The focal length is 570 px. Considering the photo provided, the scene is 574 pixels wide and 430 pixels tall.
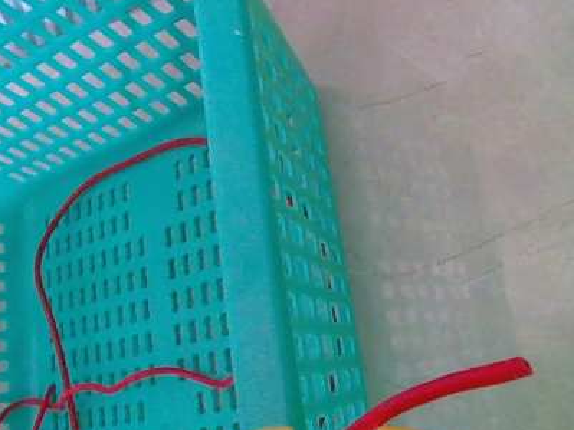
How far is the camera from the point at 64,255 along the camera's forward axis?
30.4cm

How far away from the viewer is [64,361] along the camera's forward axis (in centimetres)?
27.3

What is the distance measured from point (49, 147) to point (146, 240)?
0.07m

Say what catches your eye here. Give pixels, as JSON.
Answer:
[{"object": "red cable", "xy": [448, 387]}]

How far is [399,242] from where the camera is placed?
207 mm

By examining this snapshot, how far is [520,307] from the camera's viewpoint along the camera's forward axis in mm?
180

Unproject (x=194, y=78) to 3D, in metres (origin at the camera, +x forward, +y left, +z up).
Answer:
(0.242, 0.038, 0.057)

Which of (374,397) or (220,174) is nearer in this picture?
(220,174)

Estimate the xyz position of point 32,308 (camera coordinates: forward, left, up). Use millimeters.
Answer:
(308, 135, -50)

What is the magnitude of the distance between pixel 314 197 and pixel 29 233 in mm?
200

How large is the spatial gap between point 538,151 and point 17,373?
0.893 ft

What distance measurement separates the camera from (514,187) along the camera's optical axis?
18.8 centimetres

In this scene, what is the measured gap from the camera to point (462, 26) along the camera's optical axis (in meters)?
0.21

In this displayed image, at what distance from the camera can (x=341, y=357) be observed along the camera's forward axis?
17.4cm

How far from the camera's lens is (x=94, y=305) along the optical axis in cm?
28.5

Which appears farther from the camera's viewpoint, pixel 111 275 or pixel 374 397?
pixel 111 275

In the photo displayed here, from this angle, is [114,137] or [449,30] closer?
[449,30]

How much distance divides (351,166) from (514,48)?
0.238 feet
